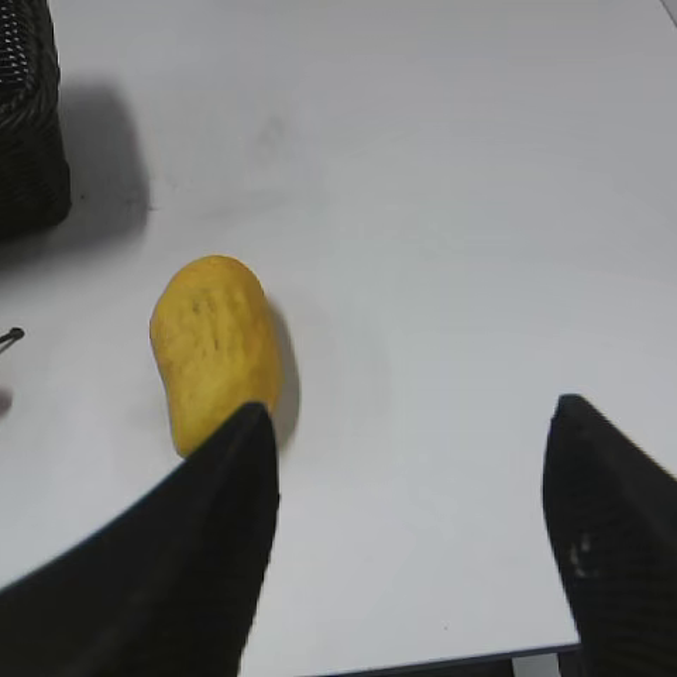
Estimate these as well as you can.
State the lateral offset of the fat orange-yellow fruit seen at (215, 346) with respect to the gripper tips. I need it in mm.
Left: 93 millimeters
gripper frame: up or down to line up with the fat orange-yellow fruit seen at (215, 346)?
Down
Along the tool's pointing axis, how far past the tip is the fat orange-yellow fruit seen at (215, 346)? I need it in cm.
About 20.3 centimeters
